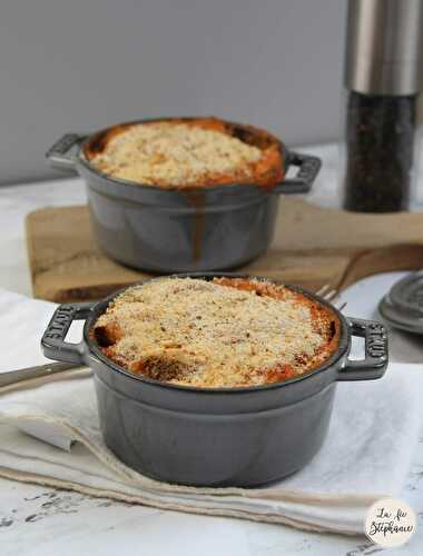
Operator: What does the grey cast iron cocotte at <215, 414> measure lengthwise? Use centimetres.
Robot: 13.0 centimetres
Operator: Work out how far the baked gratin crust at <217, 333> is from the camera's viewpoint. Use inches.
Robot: 25.0 inches
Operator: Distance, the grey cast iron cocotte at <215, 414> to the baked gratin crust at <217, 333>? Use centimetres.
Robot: 4.6 centimetres
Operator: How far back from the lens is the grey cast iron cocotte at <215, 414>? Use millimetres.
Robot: 601 millimetres
